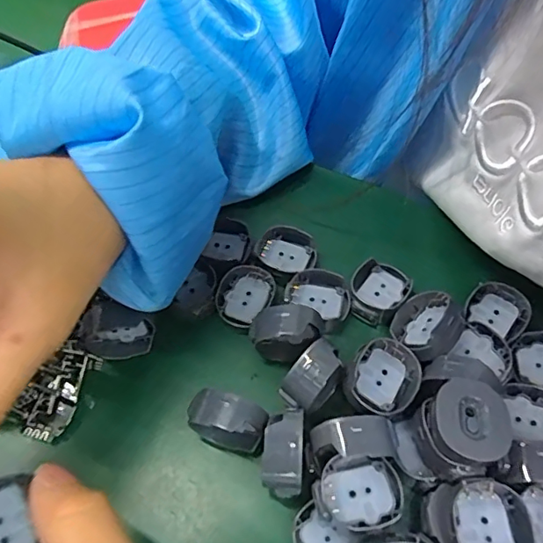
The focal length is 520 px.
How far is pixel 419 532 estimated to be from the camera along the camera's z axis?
17.4cm

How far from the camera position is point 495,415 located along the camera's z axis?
17.2 cm

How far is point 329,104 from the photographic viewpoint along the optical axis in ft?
0.933

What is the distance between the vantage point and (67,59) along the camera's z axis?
18.2cm

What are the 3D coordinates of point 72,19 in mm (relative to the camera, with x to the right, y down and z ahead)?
(-335, -424, 871)

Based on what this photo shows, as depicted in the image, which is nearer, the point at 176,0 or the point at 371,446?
the point at 371,446

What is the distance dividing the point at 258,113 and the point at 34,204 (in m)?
0.149

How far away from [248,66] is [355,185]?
0.274 ft

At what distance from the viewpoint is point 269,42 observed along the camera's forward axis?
0.816 feet

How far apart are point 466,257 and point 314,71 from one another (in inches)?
4.78

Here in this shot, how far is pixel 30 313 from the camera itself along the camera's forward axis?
0.484ft

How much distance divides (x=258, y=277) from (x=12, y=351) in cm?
11.5

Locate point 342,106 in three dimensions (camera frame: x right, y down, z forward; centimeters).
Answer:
(3.9, -9.0, 28.2)

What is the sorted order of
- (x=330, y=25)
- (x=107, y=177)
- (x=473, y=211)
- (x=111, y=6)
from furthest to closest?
(x=111, y=6), (x=330, y=25), (x=473, y=211), (x=107, y=177)

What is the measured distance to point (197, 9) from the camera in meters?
0.263

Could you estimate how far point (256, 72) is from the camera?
10.25 inches

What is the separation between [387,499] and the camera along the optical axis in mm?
172

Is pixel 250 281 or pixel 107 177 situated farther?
pixel 250 281

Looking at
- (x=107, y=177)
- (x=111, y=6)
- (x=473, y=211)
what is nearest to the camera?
(x=107, y=177)

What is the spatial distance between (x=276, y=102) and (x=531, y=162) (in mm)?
124

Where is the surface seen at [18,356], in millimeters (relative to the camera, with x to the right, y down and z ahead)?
(-71, 24, 146)

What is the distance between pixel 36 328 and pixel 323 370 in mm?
99

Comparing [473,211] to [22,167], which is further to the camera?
[473,211]
